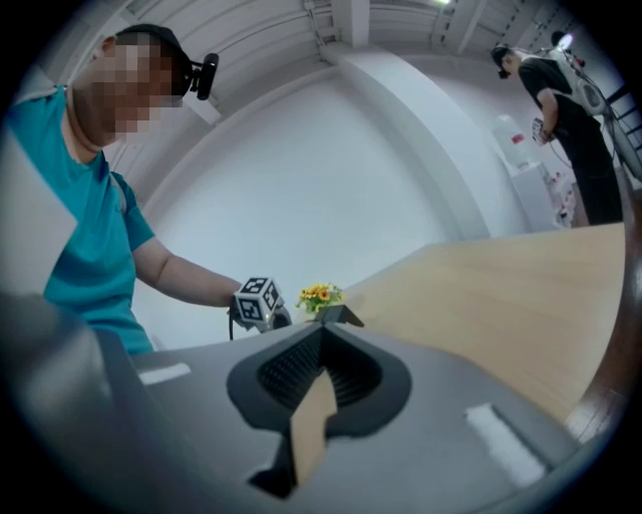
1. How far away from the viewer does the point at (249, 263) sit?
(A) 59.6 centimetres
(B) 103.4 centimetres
(B) 103.4 centimetres
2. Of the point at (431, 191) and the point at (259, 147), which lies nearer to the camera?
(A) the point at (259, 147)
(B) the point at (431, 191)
(B) the point at (431, 191)
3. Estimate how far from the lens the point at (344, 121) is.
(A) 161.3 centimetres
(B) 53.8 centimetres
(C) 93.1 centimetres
(C) 93.1 centimetres
